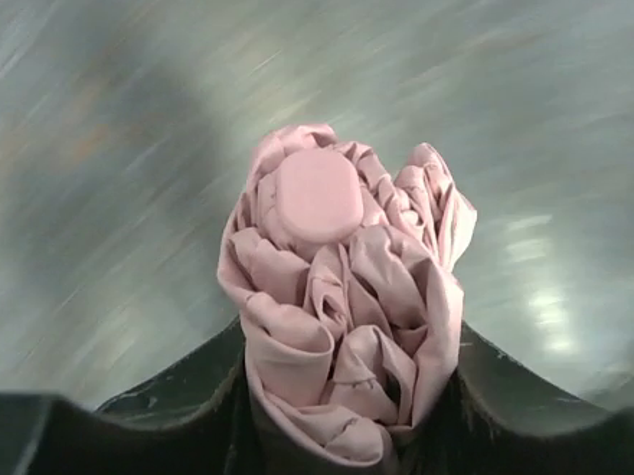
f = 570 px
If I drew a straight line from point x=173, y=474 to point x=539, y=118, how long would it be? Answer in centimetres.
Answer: approx 28.2cm
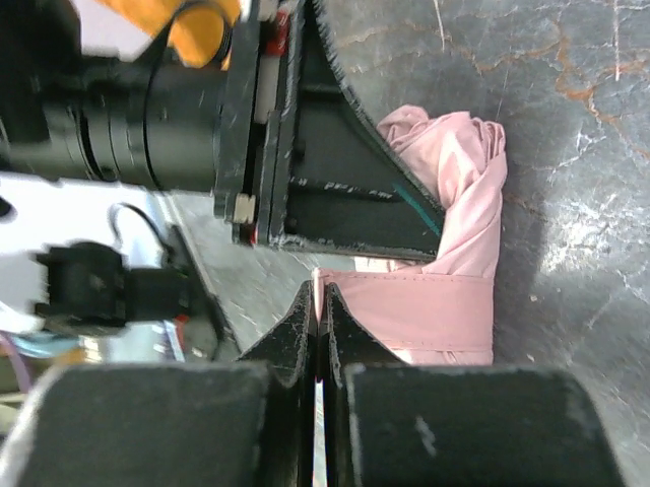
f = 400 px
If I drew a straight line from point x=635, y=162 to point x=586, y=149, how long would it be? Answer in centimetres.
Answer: approx 1.8cm
